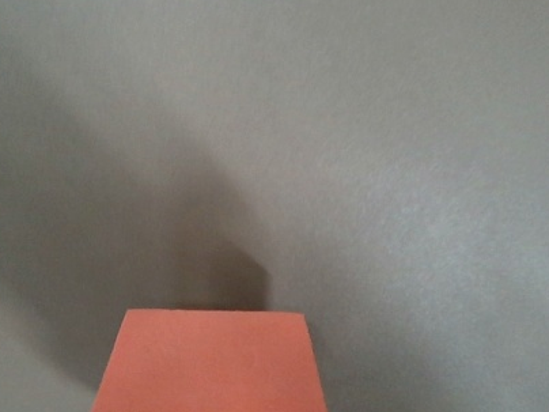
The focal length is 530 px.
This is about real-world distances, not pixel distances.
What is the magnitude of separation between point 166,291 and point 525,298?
0.141 m

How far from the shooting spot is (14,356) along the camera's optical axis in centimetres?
19.7

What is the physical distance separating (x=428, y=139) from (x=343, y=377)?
99 millimetres

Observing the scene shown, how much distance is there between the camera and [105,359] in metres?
0.201

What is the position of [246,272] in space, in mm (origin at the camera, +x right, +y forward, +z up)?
(-11, 198, -25)

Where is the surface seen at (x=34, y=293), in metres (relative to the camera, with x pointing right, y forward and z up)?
(-0.091, 0.192, -0.033)

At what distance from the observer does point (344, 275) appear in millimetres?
202

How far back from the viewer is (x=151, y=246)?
19.2cm

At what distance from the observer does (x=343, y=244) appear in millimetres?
199

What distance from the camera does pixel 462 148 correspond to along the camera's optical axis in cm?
19.4

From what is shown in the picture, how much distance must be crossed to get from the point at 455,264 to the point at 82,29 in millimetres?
158

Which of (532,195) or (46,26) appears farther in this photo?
(532,195)

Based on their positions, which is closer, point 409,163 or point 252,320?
point 252,320

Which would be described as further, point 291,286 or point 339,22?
point 291,286

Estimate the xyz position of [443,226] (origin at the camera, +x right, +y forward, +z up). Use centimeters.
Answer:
(6.3, 20.1, -0.8)

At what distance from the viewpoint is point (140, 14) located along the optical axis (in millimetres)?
174

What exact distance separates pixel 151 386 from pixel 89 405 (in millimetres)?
100

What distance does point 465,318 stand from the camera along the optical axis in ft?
0.692

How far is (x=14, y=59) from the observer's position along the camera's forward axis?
173 mm

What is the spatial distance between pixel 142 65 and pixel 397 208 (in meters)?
0.103

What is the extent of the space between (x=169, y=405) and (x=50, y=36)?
12.5 centimetres
